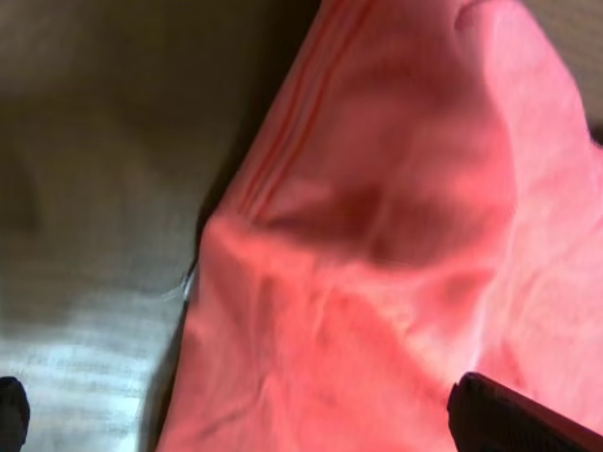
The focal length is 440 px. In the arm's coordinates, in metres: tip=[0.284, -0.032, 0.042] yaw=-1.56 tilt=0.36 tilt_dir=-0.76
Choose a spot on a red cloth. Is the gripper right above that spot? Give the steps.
Red cloth: at (433, 246)
Going straight down, the gripper lands at: (197, 316)
Error right in the image ≈ 0.070 m
Error up in the image ≈ 0.024 m
Image right, in the arm's axes = (cos(yaw), sin(yaw)) = (cos(-1.56), sin(-1.56)) = (0.011, -1.000)
Image up, in the arm's axes = (-sin(yaw), cos(yaw)) = (1.000, 0.011)
Move = error right × image right + error up × image up = 0.070 × (0.011, -1.000) + 0.024 × (1.000, 0.011) = (0.025, -0.070) m
Goal = tip + move = (0.284, -0.032) + (0.025, -0.070) = (0.309, -0.102) m
Distance to move = √(0.025² + (-0.070)²) = 0.074 m
Lined up (within 0.02 m)? 0.074 ≥ 0.02, so no
